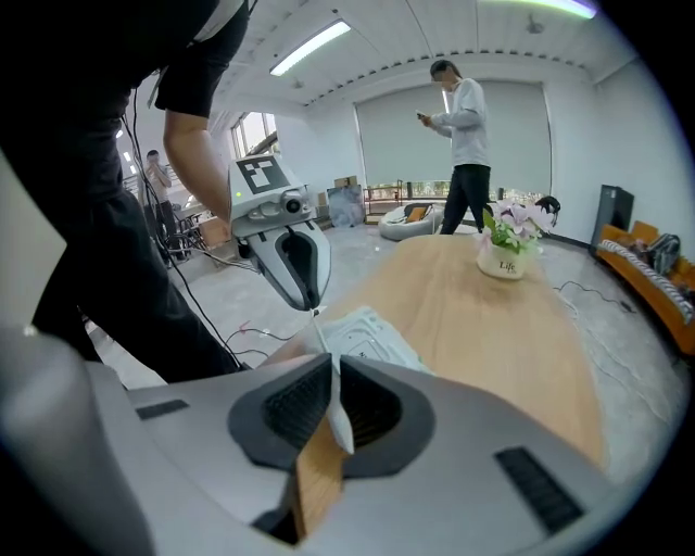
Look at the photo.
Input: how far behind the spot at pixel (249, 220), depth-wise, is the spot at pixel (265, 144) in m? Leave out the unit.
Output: 4.01
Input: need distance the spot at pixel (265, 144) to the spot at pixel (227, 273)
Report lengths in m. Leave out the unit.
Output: 4.82
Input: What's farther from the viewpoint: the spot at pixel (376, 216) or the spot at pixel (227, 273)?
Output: spot at pixel (376, 216)
